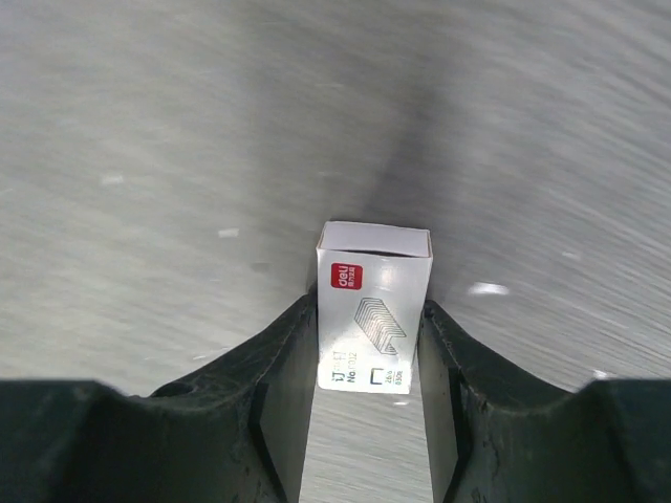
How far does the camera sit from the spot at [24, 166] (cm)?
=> Approximately 13.5 cm.
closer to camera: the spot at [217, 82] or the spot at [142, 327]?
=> The closer one is the spot at [217, 82].
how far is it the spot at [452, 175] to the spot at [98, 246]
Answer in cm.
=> Estimated: 11.2 cm.
